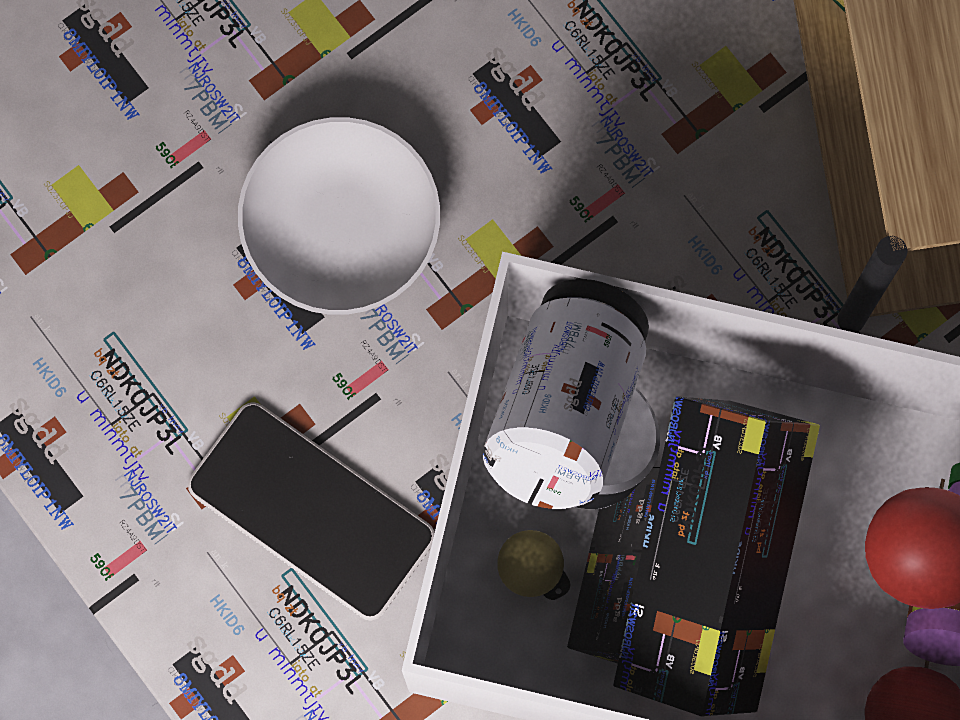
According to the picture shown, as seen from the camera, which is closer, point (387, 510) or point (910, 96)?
point (910, 96)

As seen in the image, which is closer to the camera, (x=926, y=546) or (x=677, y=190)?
(x=926, y=546)

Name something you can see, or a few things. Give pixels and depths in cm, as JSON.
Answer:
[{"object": "ball", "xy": [530, 563], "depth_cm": 195.1}, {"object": "phone", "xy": [311, 511], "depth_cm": 199.7}]

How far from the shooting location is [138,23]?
206.6 centimetres

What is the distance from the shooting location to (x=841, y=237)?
202.9 centimetres

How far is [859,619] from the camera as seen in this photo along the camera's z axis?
1.988 meters

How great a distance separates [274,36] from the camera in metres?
2.064

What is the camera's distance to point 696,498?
1.853m

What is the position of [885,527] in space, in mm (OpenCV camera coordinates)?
(246, 102, 1870)

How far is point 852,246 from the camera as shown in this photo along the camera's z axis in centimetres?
202.7

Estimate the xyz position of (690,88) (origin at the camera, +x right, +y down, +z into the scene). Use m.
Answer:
(0.141, -0.181, 2.056)

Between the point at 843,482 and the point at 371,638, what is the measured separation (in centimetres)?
32.3

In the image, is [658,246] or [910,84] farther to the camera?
[658,246]

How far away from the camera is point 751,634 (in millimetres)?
1868

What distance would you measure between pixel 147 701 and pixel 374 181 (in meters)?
0.785

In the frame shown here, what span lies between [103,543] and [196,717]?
12.9 centimetres

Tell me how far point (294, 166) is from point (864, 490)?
1.414 ft

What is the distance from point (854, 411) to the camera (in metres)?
2.013
